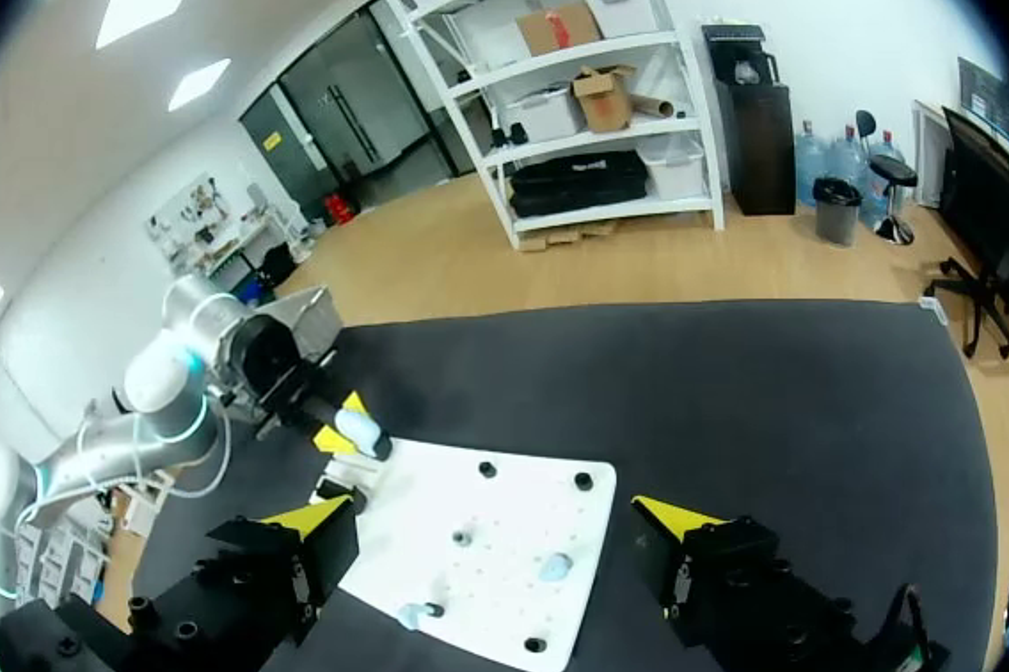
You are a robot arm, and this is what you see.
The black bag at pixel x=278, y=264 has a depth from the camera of 3668 mm.
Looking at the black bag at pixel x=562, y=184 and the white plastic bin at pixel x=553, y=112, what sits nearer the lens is the white plastic bin.
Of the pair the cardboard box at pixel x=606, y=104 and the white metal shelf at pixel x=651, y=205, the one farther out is the white metal shelf.
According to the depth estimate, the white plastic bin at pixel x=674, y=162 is 1463 mm from the camera.
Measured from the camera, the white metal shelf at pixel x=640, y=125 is 1322 mm away.
